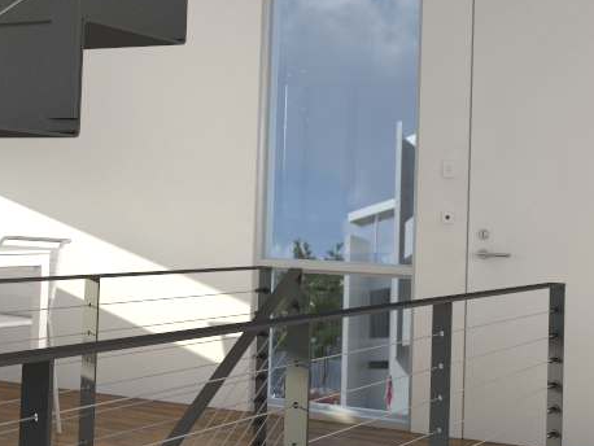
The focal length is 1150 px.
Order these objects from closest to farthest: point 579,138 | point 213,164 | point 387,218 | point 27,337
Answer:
1. point 579,138
2. point 387,218
3. point 213,164
4. point 27,337

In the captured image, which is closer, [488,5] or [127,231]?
[488,5]

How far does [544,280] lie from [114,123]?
2.26m

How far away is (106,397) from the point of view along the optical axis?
5516 mm

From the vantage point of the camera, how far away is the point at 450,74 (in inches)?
187

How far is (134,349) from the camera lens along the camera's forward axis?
18.2 feet

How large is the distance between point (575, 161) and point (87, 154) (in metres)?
2.44

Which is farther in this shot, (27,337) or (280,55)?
(27,337)

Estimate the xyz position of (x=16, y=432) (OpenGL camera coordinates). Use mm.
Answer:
(-1103, -821, -4624)

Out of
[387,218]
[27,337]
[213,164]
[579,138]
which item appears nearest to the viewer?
[579,138]

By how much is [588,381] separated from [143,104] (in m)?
2.45

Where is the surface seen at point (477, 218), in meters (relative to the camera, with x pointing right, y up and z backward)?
(0.74, 0.02, -4.69)

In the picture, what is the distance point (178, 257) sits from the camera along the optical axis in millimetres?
5419

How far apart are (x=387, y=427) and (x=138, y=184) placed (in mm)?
1674

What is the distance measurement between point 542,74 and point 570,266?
77cm

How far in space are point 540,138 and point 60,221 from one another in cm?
249

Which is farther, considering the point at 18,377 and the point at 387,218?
the point at 18,377

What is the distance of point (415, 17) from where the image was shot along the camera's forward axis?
16.1 feet

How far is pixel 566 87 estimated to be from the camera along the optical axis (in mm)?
4508

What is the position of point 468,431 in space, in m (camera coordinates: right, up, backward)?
(0.70, -0.84, -4.70)

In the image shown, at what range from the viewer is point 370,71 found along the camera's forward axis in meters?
5.01

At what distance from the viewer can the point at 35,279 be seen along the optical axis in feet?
9.80

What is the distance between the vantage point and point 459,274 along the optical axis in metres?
4.73
